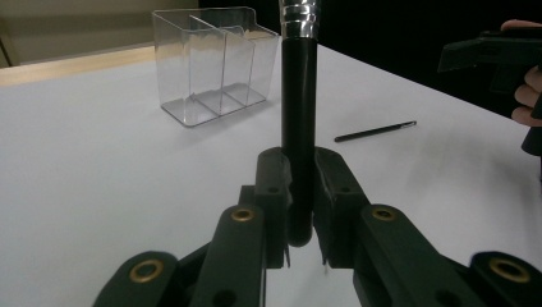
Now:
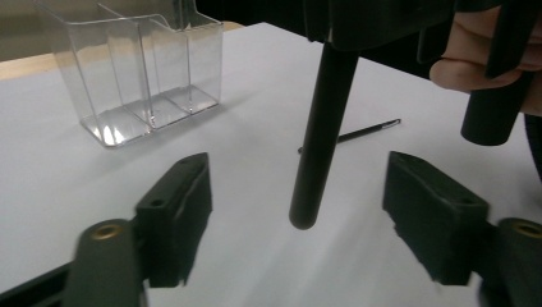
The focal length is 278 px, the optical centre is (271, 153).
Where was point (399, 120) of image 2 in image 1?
[415, 122]
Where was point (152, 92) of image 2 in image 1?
[222, 85]
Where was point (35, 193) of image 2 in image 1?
[142, 156]
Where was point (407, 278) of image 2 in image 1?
[423, 234]
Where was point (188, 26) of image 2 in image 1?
[248, 34]
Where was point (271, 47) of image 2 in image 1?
hidden
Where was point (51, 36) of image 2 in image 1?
[160, 38]
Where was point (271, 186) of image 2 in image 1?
hidden
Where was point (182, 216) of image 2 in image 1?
on the gripper
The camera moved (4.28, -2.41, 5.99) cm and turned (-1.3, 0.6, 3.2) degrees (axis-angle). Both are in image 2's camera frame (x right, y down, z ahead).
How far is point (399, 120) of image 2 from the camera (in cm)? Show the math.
Same point in image 1: (415, 122)
Lens distortion: small
Corrected for the turn = (415, 122) rotated by (1.3, -0.6, -3.2) degrees = (410, 108)
Parallax in y = 108 - 120 = -12 px
Pixels from centre = 108 - 153 = -45 px
Depth = (focal length × move down - pixels from centre × move ahead) / parallax = (278 × (-2.41) - (-45) × 5.99) / (-12) = (-669.98 - (-269.55)) / (-12) = -400.43 / (-12) = 33.4 cm
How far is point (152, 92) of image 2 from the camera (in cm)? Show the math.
Same point in image 1: (222, 85)
Lens distortion: small
Corrected for the turn = (222, 85) rotated by (1.3, -0.6, -3.2) degrees = (215, 81)
Parallax in x = 215 - 152 = 63 px
Pixels from centre = 215 - 271 = -56 px
Depth = (focal length × move right - pixels from centre × move ahead) / parallax = (278 × 4.28 - (-56) × 5.99) / 63 = (1189.84 - (-335.44)) / 63 = 1525.28 / 63 = 24.2 cm
